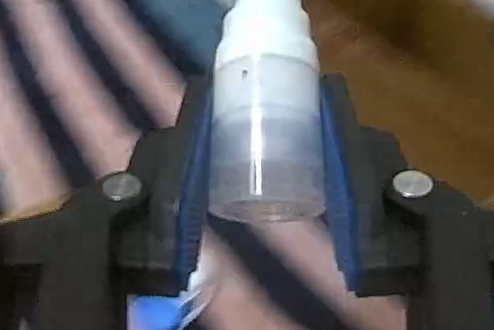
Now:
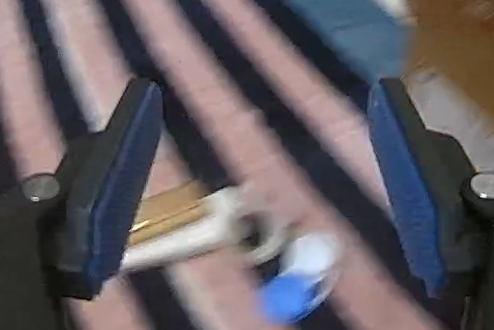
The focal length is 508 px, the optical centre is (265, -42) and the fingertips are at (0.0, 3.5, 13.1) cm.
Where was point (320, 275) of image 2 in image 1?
[193, 293]
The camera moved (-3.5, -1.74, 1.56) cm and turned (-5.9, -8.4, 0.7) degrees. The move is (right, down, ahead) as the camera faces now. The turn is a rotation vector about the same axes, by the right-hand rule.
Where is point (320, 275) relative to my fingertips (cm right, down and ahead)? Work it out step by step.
In image 1: (193, 293)
Lens distortion: too large to triangulate
Depth by eye ≈ 25.6 cm
Right of the camera ≈ 3.2 cm
Down from the camera ≈ 18.7 cm
Offset = (right, down, depth) - fingertips = (3.2, 18.7, 25.6) - (0.0, 3.5, 13.1) = (3.2, 15.2, 12.5) cm
Is that point where the fingertips would close? no
